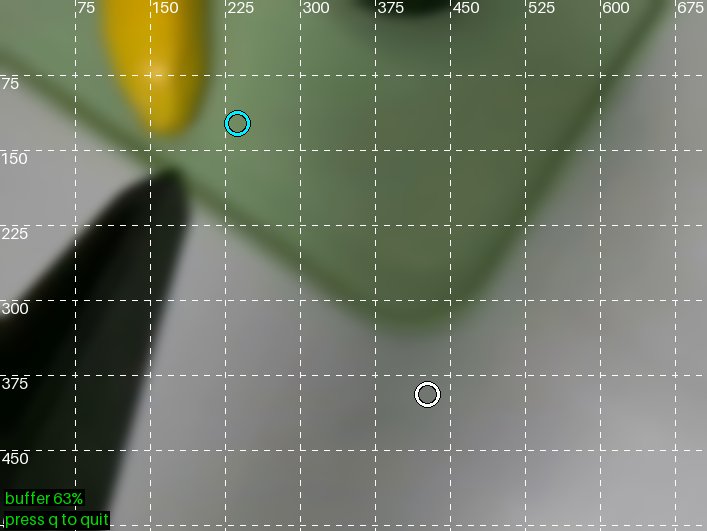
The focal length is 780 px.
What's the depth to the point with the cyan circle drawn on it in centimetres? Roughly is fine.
30cm
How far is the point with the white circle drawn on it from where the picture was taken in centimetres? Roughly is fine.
28cm
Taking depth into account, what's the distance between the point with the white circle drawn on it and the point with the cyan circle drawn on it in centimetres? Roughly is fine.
12cm
